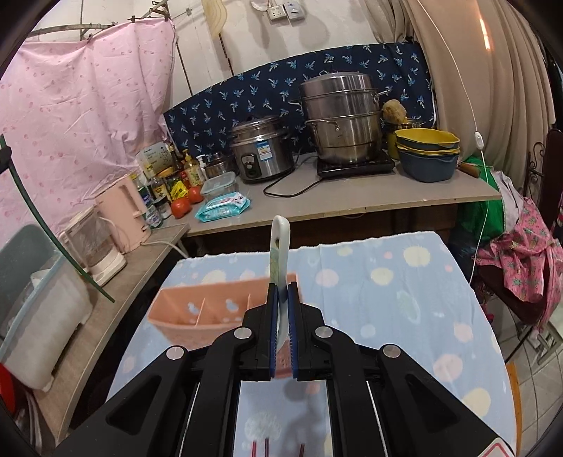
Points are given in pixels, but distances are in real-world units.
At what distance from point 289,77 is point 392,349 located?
1.11m

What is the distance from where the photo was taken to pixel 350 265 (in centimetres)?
42.2

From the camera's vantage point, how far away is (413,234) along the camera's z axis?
1.479ft

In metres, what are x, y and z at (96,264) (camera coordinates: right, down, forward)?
(-0.604, 0.091, 0.511)

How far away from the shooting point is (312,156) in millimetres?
1053

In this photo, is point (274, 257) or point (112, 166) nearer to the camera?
point (274, 257)

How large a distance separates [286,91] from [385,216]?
0.74 meters

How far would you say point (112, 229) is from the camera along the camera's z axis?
587 millimetres

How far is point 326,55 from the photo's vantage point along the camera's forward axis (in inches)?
29.13

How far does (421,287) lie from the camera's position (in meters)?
0.33

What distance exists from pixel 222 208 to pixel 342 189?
39.6 cm

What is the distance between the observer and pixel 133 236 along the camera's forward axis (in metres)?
0.64

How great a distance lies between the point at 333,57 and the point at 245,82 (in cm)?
45.2

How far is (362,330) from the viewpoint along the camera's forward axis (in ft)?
0.98

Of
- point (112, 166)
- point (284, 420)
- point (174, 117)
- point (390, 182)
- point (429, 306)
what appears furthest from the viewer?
point (174, 117)

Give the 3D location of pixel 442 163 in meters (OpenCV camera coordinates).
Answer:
(0.488, -0.222, 0.511)

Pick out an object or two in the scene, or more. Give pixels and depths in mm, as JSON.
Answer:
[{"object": "light blue spotted cloth", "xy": [405, 299], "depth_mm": 320}, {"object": "white spoon", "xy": [280, 246], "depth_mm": 107}, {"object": "basket", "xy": [201, 309], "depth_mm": 255}]

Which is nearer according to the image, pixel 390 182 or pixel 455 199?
pixel 455 199
